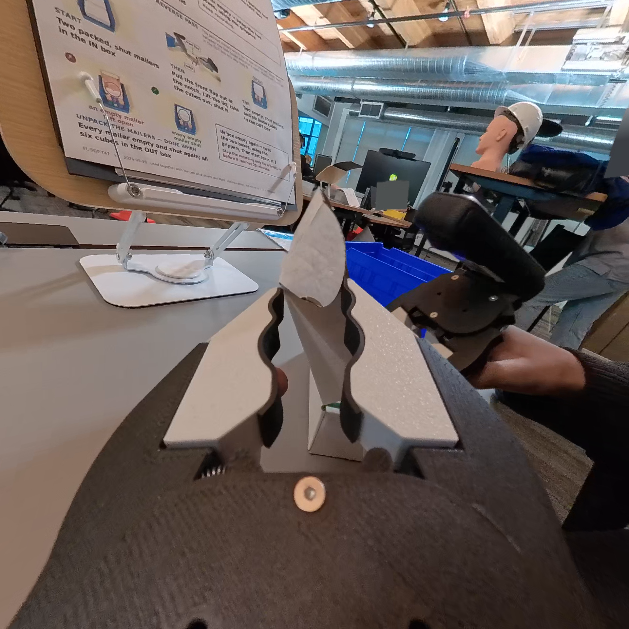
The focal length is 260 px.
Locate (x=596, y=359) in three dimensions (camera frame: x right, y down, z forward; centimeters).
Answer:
(24.6, 3.9, 23.0)

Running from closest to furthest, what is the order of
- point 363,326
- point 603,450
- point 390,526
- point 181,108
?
point 390,526, point 363,326, point 603,450, point 181,108

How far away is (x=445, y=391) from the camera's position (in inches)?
2.98

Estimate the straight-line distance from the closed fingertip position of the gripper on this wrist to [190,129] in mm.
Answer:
277

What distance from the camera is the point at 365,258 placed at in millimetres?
496

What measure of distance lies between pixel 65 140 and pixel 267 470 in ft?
1.036

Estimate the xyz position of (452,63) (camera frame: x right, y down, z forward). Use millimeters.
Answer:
(2019, -3681, 3868)

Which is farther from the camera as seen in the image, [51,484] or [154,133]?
[154,133]

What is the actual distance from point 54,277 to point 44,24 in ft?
0.820

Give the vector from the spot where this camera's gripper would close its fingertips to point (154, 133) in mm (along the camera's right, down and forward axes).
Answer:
(-164, -170, 117)

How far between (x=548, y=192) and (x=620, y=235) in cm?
49.6

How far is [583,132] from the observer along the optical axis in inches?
173.82

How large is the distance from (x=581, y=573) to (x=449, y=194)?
31.0 centimetres

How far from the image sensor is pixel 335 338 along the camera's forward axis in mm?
152

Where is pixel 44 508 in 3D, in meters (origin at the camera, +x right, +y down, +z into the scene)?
(-0.150, 0.108, 0.147)

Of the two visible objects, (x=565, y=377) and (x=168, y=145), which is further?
(x=168, y=145)

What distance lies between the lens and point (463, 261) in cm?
21.1

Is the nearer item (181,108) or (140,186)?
(140,186)

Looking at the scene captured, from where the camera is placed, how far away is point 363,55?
15.233ft

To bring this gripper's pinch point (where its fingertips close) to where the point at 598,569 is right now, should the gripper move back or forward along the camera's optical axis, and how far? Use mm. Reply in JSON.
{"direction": "forward", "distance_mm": 55}

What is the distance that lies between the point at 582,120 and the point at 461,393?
7.152 meters

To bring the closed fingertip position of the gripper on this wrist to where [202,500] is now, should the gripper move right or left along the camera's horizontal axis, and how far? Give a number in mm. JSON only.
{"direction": "left", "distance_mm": 21}

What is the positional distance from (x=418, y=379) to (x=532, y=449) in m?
1.885

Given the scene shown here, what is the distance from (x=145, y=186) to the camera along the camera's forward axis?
0.853 ft

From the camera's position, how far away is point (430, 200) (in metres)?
0.175

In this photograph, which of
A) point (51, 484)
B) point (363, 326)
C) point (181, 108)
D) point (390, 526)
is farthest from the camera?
point (181, 108)

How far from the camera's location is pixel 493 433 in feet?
0.213
